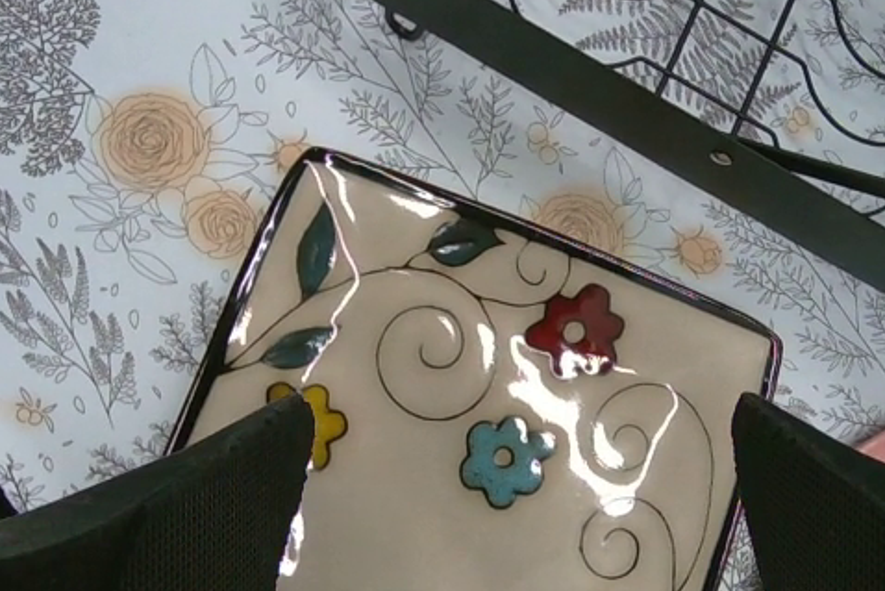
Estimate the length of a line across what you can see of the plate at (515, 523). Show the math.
Physical size: about 21.3 cm
Opposite edges: (183, 414), (716, 586)
Size in the image = sqrt((716 - 183)^2 + (586 - 414)^2) = 560 px
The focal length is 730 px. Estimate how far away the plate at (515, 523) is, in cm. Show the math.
Depth = focal length * physical size / size in the image = 730 * 21.3 / 560 = 27.8 cm
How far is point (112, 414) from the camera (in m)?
0.270
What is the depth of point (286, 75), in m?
0.292
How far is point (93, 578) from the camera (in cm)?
7.4
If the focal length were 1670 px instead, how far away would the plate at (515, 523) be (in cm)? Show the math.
Depth = focal length * physical size / size in the image = 1670 * 21.3 / 560 = 63.5 cm
